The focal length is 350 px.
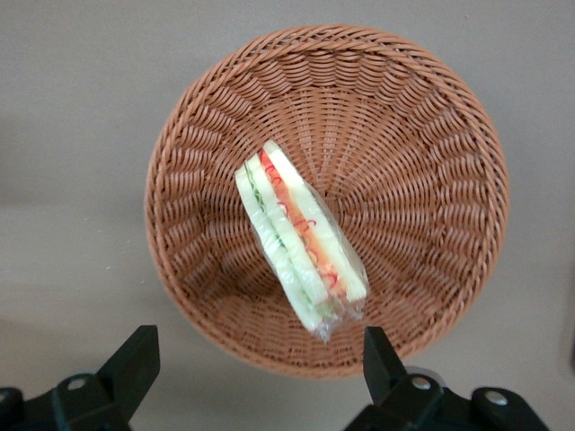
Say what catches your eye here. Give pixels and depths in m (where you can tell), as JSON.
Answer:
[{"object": "basket", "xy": [328, 192]}, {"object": "sandwich", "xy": [298, 239], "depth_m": 0.234}]

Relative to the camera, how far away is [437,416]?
0.311 feet

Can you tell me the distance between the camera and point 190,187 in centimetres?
30.4

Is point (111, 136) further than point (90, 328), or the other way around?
point (90, 328)

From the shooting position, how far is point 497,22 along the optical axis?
29.6 centimetres

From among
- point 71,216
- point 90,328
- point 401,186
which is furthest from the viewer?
point 90,328

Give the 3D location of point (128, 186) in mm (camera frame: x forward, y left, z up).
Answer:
(331, 154, 32)

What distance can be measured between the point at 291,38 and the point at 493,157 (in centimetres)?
17.7

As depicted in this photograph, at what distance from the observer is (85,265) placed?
1.148 feet

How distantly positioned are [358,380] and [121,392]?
1.037 feet

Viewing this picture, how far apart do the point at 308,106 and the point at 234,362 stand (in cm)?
27.3

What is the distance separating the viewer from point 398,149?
1.006ft

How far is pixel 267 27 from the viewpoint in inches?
11.74

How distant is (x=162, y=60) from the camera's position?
304mm

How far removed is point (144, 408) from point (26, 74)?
358mm

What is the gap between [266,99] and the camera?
0.980 feet

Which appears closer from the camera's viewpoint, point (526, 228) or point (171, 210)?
point (171, 210)

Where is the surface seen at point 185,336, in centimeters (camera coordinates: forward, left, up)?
(36.8, 11.1, -12.3)
